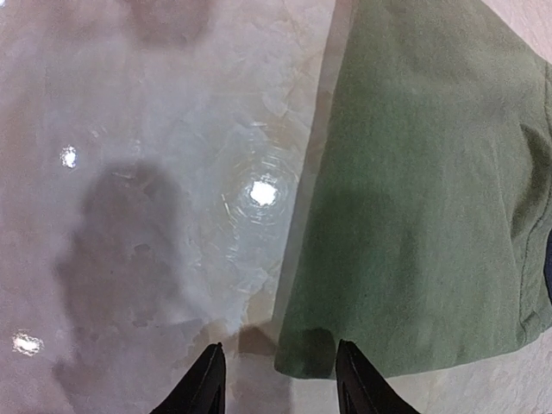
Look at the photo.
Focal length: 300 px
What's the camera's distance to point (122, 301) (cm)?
Looking through the camera, point (122, 301) is about 10.6 cm away.
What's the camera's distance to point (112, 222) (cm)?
Looking through the camera, point (112, 222) is about 10.5 cm away.
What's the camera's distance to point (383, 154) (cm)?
Looking through the camera, point (383, 154) is about 12.1 cm away.
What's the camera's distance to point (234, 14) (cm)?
Looking through the camera, point (234, 14) is about 11.7 cm away.
